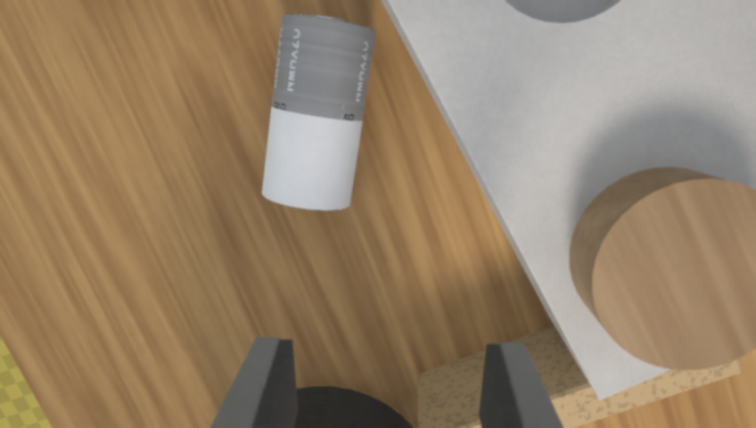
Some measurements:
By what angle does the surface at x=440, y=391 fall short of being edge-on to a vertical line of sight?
0°

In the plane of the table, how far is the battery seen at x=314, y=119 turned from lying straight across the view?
81°

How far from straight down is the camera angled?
14°

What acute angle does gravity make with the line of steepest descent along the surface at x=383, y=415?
0°

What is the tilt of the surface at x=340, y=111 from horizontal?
36°

